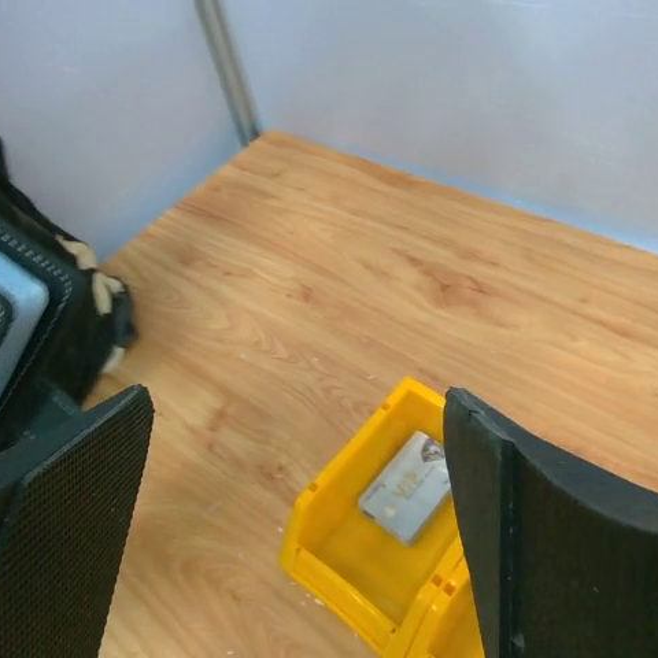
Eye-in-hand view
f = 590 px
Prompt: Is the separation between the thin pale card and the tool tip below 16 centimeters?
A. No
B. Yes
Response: A

